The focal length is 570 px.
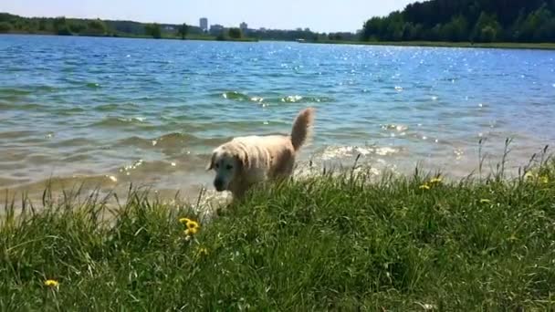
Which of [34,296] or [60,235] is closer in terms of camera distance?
[34,296]

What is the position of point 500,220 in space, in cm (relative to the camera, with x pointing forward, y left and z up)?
(444, -175, -50)

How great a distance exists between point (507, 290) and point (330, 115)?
37.9ft

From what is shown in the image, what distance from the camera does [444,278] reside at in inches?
142

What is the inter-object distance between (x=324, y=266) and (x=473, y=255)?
115cm

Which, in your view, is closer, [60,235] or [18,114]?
[60,235]

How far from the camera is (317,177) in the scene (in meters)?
5.77

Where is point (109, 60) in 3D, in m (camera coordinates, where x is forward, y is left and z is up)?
(34.06, 10.06, 5.73)

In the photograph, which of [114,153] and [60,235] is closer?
[60,235]

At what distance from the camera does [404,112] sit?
15.8 metres

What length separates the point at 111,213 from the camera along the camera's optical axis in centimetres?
453

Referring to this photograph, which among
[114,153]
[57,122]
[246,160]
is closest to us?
[246,160]

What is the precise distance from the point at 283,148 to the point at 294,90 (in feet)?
46.0

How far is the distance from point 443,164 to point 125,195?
5063 mm

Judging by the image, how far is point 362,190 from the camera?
208 inches

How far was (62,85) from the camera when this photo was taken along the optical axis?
1855cm

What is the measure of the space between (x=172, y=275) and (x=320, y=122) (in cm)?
1031

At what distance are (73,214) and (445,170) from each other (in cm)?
605

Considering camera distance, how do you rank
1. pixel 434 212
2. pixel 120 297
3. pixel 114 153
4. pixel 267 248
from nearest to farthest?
pixel 120 297
pixel 267 248
pixel 434 212
pixel 114 153

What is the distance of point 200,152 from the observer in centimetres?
972

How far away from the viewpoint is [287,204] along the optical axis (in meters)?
4.89

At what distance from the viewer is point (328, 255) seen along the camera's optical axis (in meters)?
3.75

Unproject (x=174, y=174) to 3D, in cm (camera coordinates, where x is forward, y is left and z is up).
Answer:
(824, 149, -27)
